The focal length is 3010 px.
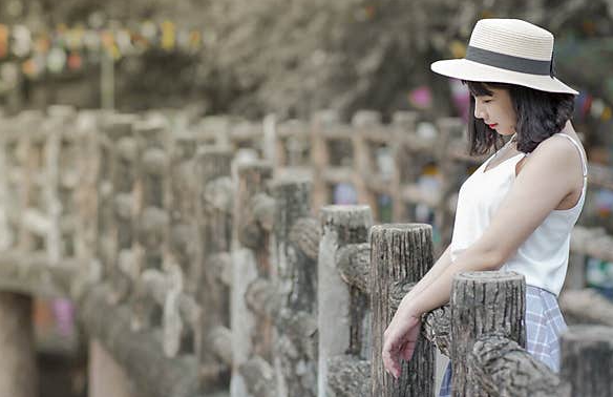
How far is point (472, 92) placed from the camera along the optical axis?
6.96 m

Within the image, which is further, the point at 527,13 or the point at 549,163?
the point at 527,13

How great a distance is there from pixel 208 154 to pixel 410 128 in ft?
14.3

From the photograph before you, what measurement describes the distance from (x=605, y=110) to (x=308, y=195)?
12529mm

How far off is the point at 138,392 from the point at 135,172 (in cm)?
121

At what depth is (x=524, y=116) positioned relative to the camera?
6715 mm

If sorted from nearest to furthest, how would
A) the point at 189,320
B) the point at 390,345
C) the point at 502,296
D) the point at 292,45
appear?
the point at 502,296 → the point at 390,345 → the point at 189,320 → the point at 292,45

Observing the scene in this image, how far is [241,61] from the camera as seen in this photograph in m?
27.9

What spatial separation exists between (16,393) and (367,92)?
437 centimetres

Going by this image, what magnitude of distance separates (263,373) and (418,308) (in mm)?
4564

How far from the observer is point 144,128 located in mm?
16529

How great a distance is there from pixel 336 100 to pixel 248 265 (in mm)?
13496

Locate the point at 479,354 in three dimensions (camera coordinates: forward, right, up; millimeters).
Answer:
(5894, 338, -305)

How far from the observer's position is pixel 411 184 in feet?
57.7

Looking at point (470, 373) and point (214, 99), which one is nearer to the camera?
point (470, 373)

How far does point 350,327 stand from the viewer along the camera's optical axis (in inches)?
351

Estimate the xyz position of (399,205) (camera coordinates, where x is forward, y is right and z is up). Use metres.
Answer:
(17.59, 0.54, -0.04)

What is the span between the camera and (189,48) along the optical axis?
36.8m

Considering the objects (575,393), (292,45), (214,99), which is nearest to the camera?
(575,393)

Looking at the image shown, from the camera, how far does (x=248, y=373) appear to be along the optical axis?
11665mm

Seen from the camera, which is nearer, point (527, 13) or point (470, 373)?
point (470, 373)

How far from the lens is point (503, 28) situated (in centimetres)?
686

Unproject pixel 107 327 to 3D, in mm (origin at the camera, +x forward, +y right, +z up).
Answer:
(17167, -1135, -734)
